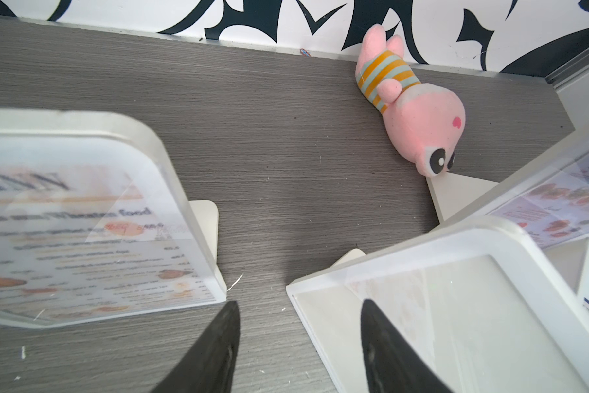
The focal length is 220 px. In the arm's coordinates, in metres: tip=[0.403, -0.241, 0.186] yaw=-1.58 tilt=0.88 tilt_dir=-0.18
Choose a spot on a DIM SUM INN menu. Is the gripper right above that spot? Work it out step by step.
DIM SUM INN menu: at (546, 210)
Spot straight below the gripper: (266, 296)
Gap right in the picture ≈ 0.287 m
Gap up in the picture ≈ 0.078 m
Picture right, in the arm's axes = (cos(yaw), sin(yaw)) = (cos(-1.58), sin(-1.58)) = (-0.009, -1.000)
Picture up, in the arm's axes = (-sin(yaw), cos(yaw)) = (1.000, -0.009)
Move = gap right × picture right + gap up × picture up = 0.287 × (-0.009, -1.000) + 0.078 × (1.000, -0.009) = (0.075, -0.288) m
New position = tip + move = (0.403, -0.241) + (0.075, -0.288) = (0.478, -0.529) m
Length of the move = √(0.075² + (-0.288)²) = 0.298 m
Lined up (within 0.02 m)? 0.298 ≥ 0.02, so no
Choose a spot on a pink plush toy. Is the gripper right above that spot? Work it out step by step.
Pink plush toy: at (422, 109)
Spot straight below the gripper: (266, 296)
Gap right in the picture ≈ 0.177 m
Gap up in the picture ≈ 0.200 m
Picture right, in the arm's axes = (cos(yaw), sin(yaw)) = (cos(-1.58), sin(-1.58)) = (-0.009, -1.000)
Picture up, in the arm's axes = (-sin(yaw), cos(yaw)) = (1.000, -0.009)
Move = gap right × picture right + gap up × picture up = 0.177 × (-0.009, -1.000) + 0.200 × (1.000, -0.009) = (0.198, -0.179) m
New position = tip + move = (0.403, -0.241) + (0.198, -0.179) = (0.601, -0.420) m
Length of the move = √(0.198² + (-0.179)²) = 0.267 m
Lined up (within 0.02 m)? 0.267 ≥ 0.02, so no
